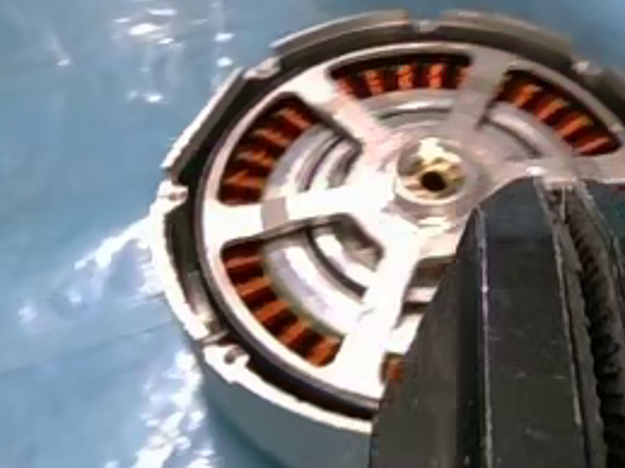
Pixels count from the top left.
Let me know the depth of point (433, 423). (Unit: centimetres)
Approx. 6.9 centimetres
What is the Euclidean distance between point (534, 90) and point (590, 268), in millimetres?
Approx. 109 millimetres
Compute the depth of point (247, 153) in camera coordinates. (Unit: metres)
Approx. 0.177 metres
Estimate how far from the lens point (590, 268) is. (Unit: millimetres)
Approx. 79 millimetres
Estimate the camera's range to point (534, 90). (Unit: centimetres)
Approx. 18.2 centimetres
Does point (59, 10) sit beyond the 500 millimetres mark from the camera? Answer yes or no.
No
